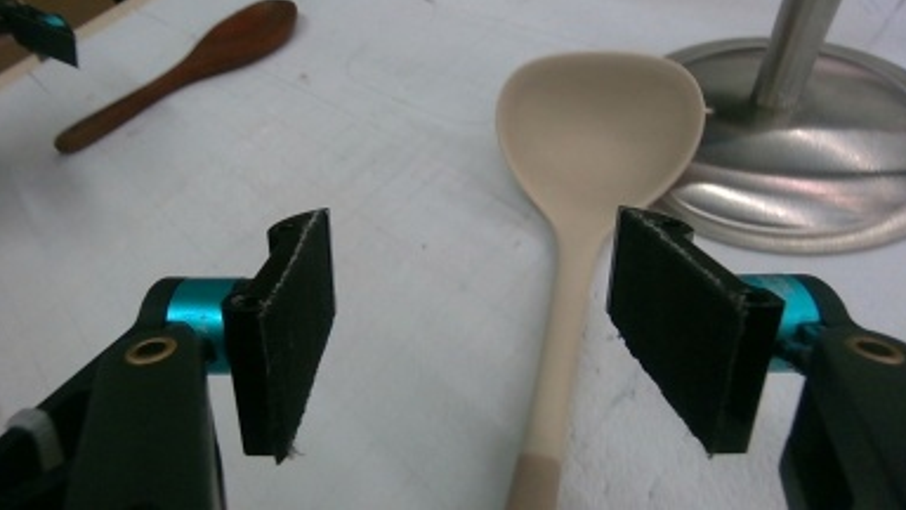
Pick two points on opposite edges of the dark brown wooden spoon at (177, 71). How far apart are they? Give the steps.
True span ≈ 20.2 cm
Opposite edges: (63, 130), (296, 10)
Apparent span = √((296 - 63)² + (130 - 10)²) = 262 px
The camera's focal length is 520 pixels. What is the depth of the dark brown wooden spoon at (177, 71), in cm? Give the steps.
Depth = focal length × true span / apparent span = 520 × 20.2 / 262 = 40.1 cm
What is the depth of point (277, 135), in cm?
33.8
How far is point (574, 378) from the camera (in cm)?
18.9
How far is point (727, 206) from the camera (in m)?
0.22
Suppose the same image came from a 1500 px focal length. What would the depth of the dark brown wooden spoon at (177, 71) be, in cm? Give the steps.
Depth = focal length × true span / apparent span = 1500 × 20.2 / 262 = 115.6 cm
